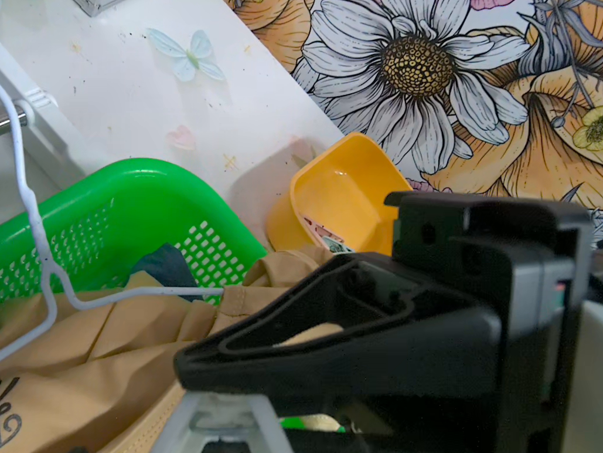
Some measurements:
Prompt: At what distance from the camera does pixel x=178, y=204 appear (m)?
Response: about 0.302 metres

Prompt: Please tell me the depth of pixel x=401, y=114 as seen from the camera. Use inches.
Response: about 27.8 inches

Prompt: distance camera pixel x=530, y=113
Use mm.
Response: about 647 millimetres

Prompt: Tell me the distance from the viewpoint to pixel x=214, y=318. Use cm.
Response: about 25.4 centimetres

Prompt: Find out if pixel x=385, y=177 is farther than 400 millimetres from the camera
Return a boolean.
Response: true

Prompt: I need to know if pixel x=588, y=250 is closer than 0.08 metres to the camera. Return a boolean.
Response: false

